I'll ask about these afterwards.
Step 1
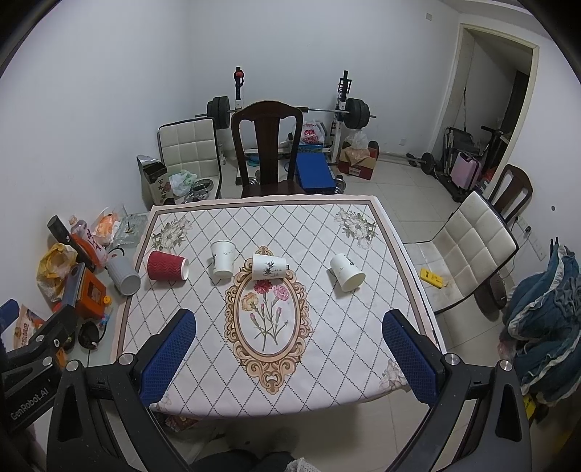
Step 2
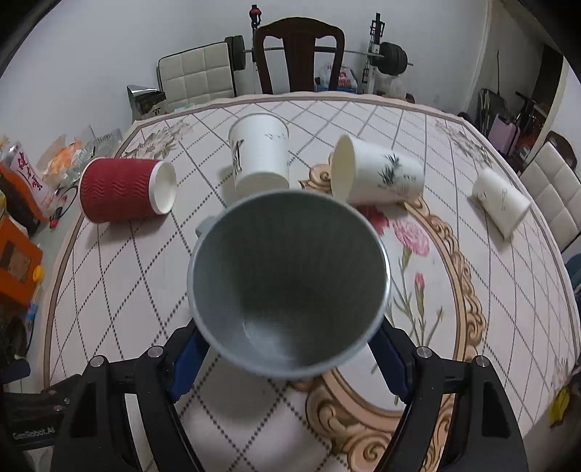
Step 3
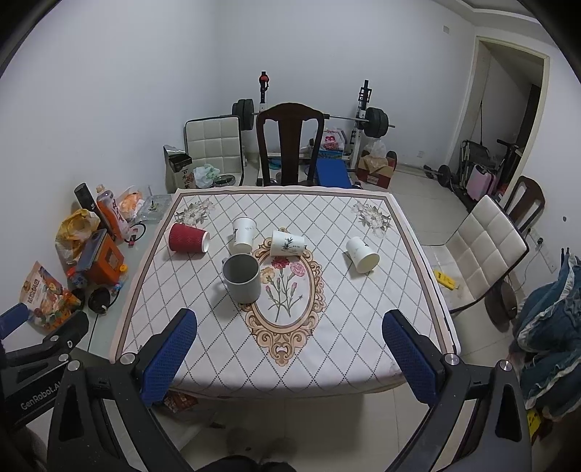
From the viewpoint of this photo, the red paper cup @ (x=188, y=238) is 58 cm away.
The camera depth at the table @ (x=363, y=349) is 45 cm.
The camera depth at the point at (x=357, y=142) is 211 cm.
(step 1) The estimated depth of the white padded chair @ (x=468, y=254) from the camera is 86 cm.
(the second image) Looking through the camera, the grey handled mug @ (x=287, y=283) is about 16 cm away.
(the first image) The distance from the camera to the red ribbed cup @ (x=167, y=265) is 53 cm.
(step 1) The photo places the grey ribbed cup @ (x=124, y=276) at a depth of 49 cm.
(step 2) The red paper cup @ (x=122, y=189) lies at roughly 18 cm from the camera.
